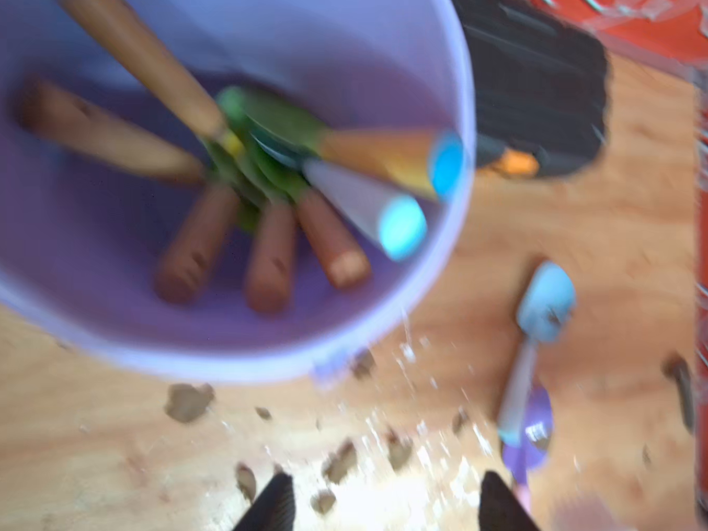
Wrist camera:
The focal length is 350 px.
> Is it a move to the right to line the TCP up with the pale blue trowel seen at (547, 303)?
Yes
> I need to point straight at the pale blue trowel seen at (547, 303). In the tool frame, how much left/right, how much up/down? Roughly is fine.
21 centimeters to the right and 12 centimeters down.
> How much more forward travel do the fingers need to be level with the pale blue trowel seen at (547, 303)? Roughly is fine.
Approximately 32 centimeters.
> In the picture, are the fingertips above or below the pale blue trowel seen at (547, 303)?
Below.
